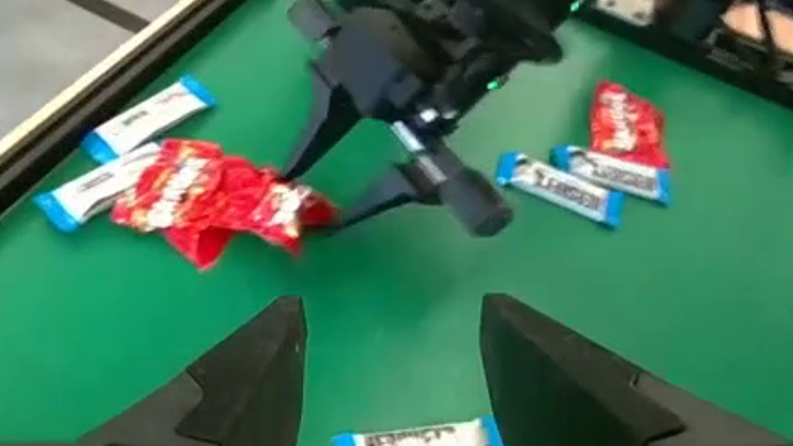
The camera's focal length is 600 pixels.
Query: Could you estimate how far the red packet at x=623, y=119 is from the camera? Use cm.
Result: Measured from the camera, the red packet at x=623, y=119 is 49 centimeters away.
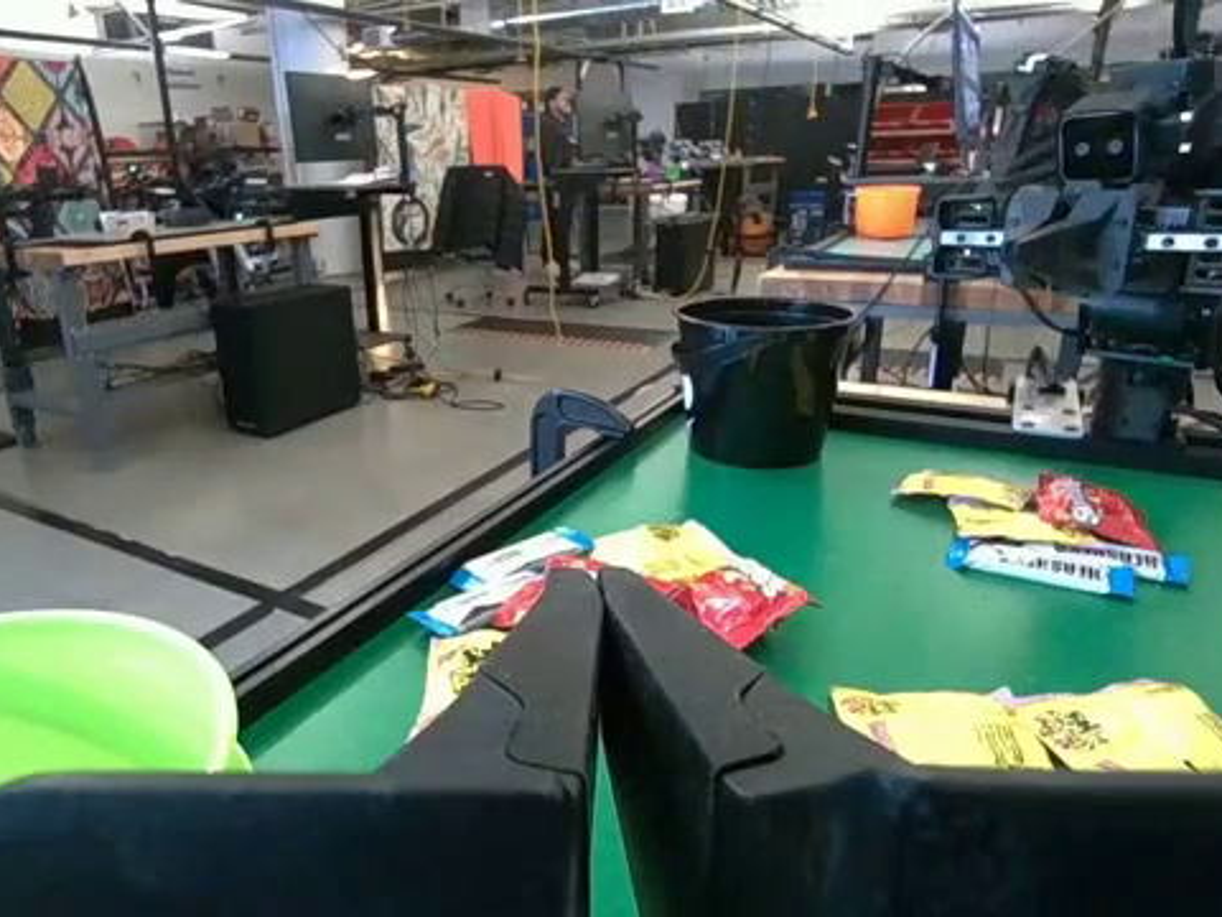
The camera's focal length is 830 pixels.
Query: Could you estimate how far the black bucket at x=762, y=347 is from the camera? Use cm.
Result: Measured from the camera, the black bucket at x=762, y=347 is 61 centimeters away.
